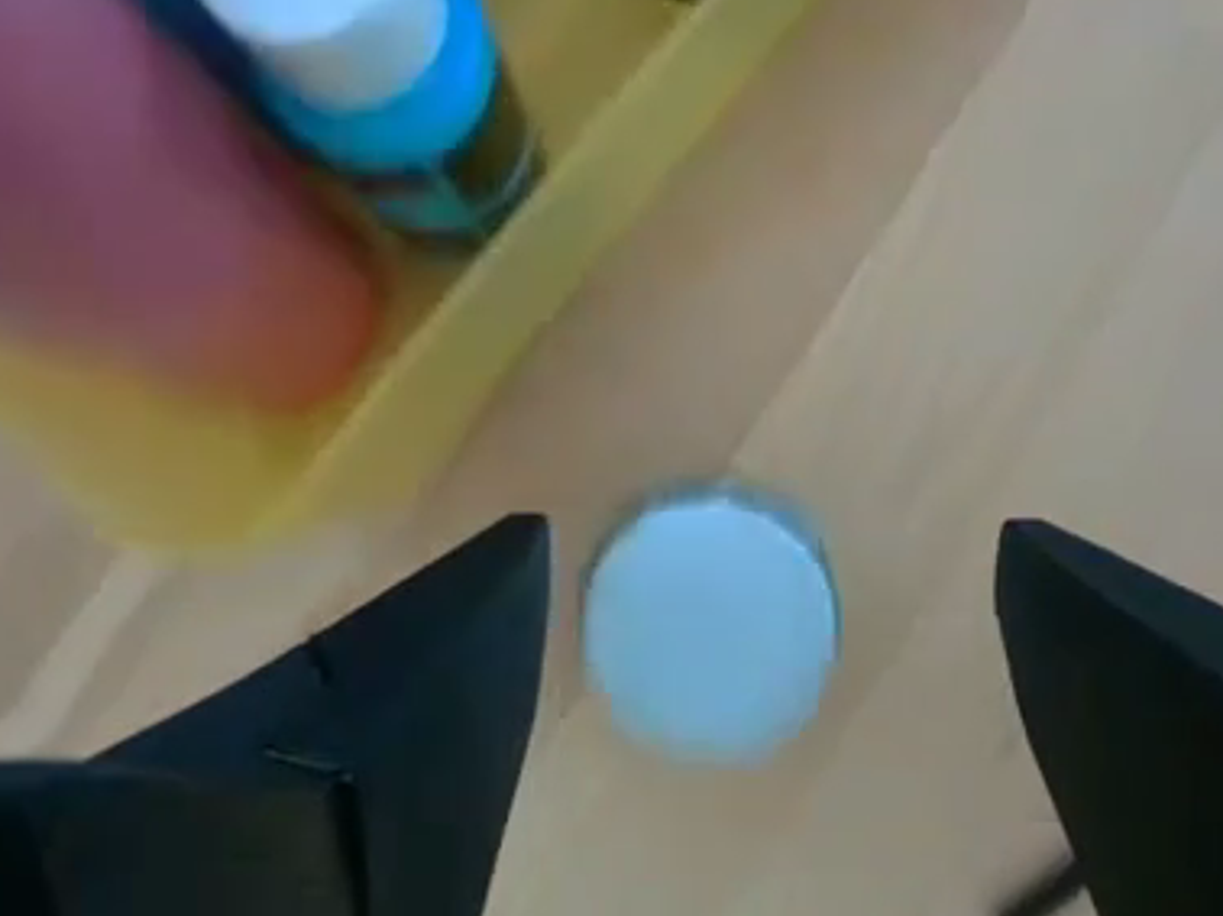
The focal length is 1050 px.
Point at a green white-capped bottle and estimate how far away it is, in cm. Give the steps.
Location: (713, 626)
Opposite edges: (711, 490), (711, 762)
Span in pixels = 762 - 490 = 272 px
Real span ≈ 2.8 cm
Distance = focal length * real span / span in pixels = 1050 * 2.8 / 272 = 10.8 cm
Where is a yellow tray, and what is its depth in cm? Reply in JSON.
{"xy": [596, 144], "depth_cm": 15.6}
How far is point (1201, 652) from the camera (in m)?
0.074
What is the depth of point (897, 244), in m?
0.216
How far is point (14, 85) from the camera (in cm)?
10.1
